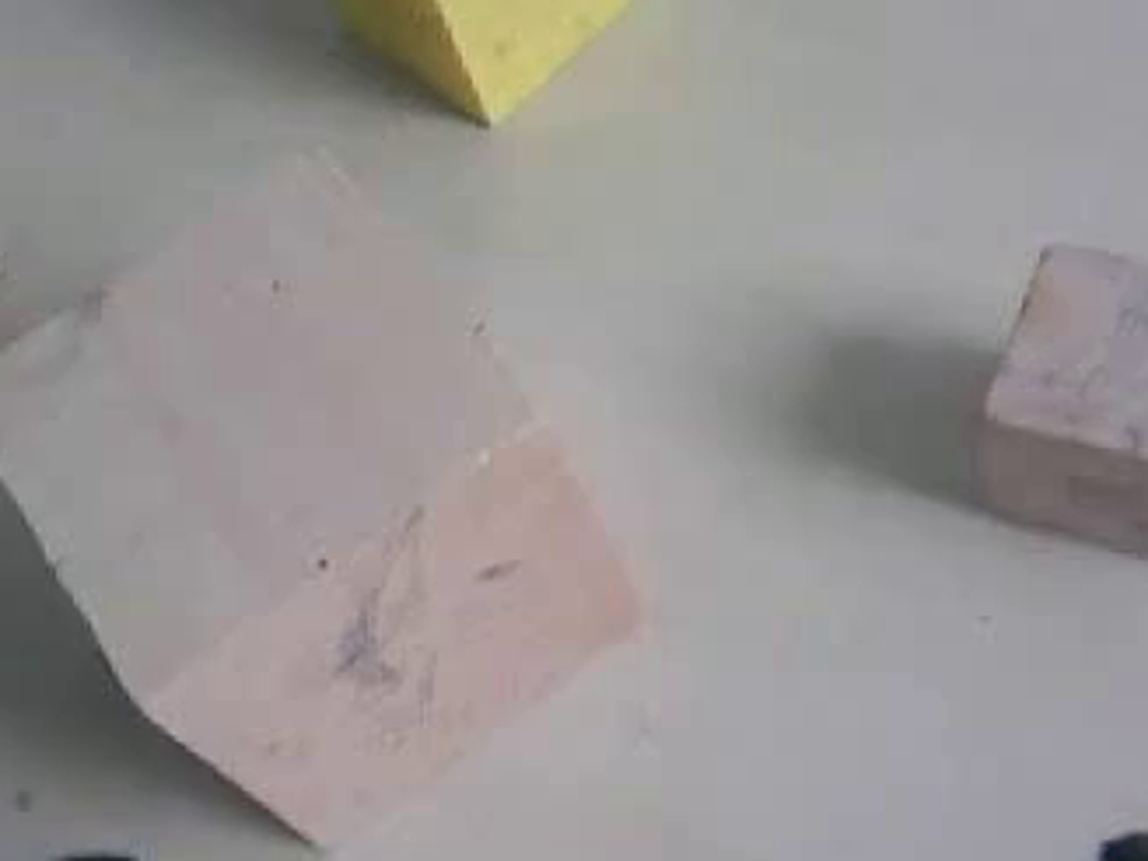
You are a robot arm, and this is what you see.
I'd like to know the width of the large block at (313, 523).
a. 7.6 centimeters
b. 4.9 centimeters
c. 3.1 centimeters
a
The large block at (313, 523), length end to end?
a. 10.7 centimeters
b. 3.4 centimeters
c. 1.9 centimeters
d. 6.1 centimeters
a
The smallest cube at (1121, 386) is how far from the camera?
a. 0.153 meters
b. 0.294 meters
b
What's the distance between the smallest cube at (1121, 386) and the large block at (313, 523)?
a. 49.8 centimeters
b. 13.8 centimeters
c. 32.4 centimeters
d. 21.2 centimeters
b
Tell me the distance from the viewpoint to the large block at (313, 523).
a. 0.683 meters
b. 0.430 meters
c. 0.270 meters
c
